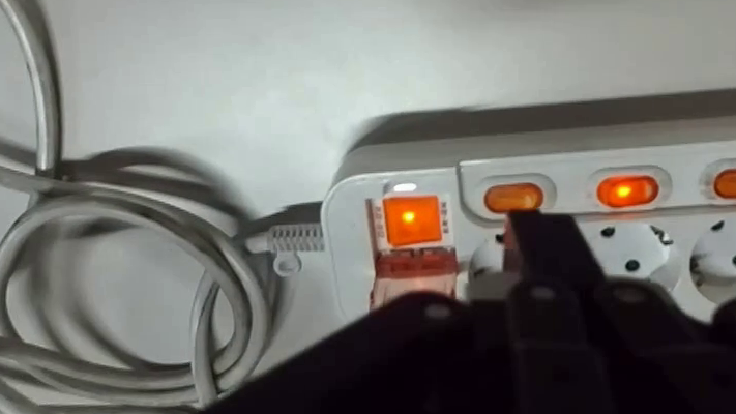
1. Which is nearer in depth, the spot at pixel (404, 157) or the spot at pixel (411, 309)?
the spot at pixel (411, 309)
2. Which is nearer in depth, the square main switch near (411, 220) or the spot at pixel (687, 373)?
the spot at pixel (687, 373)
3. Which is nearer in depth, the spot at pixel (416, 299) or the spot at pixel (594, 378)?
the spot at pixel (594, 378)
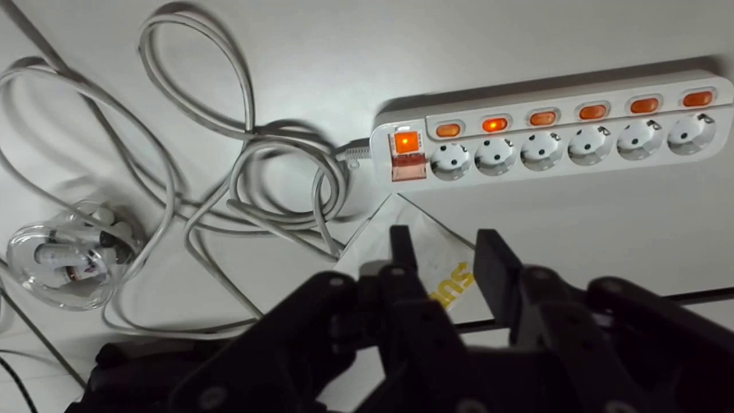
4. Which is nearer in depth, the spot at pixel (207, 304) or the strip near (542, 152)?
the strip near (542, 152)
5. Which is nearer in depth, the small switch near (494, 125) or the spot at pixel (115, 336)?
the small switch near (494, 125)
6. Which is nearer in depth, the spot at pixel (606, 117) or the spot at pixel (419, 190)?
the spot at pixel (606, 117)
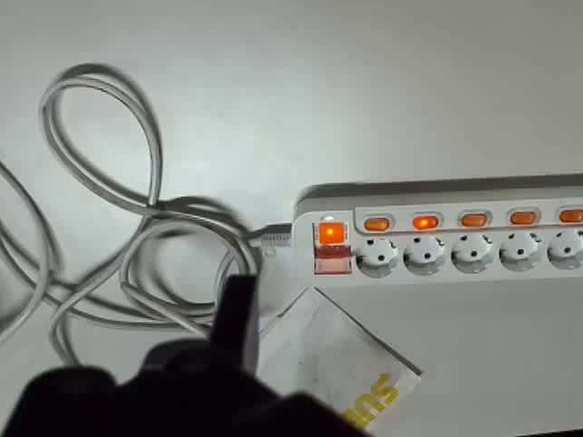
7. Which is nearer in depth, the square main switch near (331, 232) or the spot at pixel (185, 369)?
the spot at pixel (185, 369)
8. Which is nearer in depth, the spot at pixel (199, 292) or the spot at pixel (425, 22)?
the spot at pixel (425, 22)
9. Which is nearer in depth, the spot at pixel (380, 55) or the spot at pixel (343, 312)?
the spot at pixel (380, 55)
